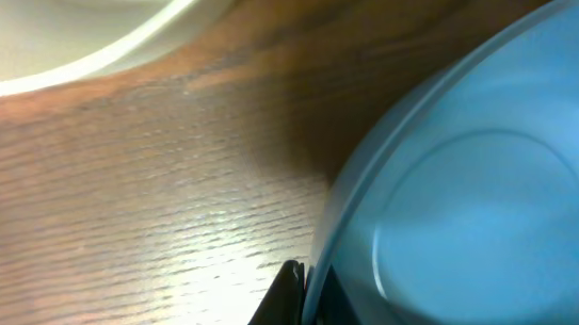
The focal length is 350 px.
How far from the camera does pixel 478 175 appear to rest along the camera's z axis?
0.129 metres

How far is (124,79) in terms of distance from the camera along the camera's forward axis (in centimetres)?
14.4

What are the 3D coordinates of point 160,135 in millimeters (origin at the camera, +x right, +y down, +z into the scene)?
(-54, -11, 147)

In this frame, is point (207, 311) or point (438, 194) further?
point (207, 311)

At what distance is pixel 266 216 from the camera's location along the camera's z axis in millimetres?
150

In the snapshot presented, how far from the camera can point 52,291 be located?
15.8 cm

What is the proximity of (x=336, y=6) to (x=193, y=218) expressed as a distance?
106 millimetres

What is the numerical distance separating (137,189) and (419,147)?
0.384 ft

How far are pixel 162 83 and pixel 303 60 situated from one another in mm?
58

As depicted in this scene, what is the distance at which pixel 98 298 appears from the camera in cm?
15.8

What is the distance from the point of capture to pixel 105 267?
156 mm

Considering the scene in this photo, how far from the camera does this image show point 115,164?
0.149 metres

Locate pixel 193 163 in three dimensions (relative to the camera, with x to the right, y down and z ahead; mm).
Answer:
(-40, 0, 148)

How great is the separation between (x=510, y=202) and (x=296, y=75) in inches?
3.86

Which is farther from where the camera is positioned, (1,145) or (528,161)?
(1,145)

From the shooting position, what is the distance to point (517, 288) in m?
0.134

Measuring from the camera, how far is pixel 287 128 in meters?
0.144

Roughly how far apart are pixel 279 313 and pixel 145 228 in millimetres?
107

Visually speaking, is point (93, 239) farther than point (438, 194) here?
Yes

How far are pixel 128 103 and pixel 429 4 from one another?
5.06 inches

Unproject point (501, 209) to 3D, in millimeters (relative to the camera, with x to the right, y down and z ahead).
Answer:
(83, 18, 131)
